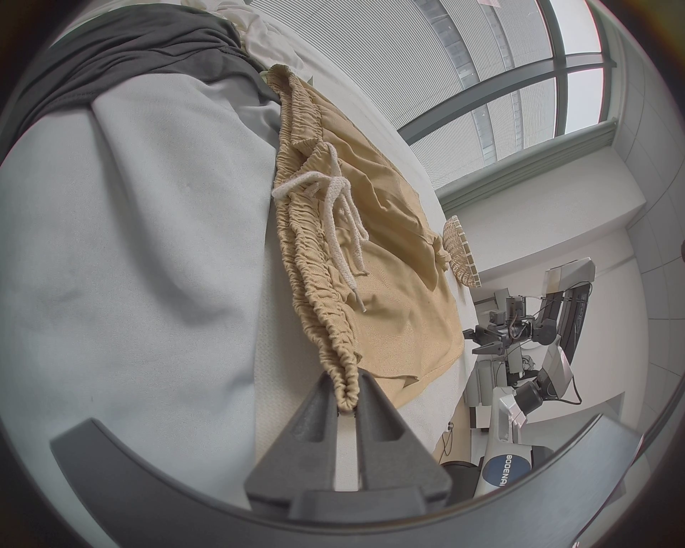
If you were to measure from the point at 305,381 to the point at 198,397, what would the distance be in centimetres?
6.3

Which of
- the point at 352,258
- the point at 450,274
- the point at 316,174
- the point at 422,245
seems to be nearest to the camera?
the point at 316,174

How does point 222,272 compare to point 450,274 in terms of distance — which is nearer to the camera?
point 222,272

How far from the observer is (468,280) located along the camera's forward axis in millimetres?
535

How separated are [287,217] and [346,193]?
47mm

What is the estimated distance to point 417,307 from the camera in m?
0.235

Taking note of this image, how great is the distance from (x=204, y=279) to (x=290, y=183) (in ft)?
0.266

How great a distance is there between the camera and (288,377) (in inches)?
3.73

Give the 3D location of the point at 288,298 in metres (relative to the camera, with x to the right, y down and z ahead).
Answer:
(-0.033, 0.015, 0.113)

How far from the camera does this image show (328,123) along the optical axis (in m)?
0.141

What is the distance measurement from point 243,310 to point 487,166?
212.2 centimetres

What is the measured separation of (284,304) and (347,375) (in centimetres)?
5.8

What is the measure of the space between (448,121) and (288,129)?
154.9cm

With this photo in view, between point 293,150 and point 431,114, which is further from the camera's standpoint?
point 431,114

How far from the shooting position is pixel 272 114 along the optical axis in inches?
4.68

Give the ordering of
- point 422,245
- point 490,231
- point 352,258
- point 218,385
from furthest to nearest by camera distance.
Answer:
1. point 490,231
2. point 422,245
3. point 352,258
4. point 218,385

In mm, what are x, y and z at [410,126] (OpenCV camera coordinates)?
(526, -1131, 1124)

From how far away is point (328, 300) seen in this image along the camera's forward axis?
0.100 m

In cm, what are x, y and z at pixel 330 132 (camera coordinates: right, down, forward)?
(-1.0, -13.0, 14.3)

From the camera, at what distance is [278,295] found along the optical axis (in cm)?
10.8

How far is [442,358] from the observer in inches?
10.40

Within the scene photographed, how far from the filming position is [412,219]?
198mm
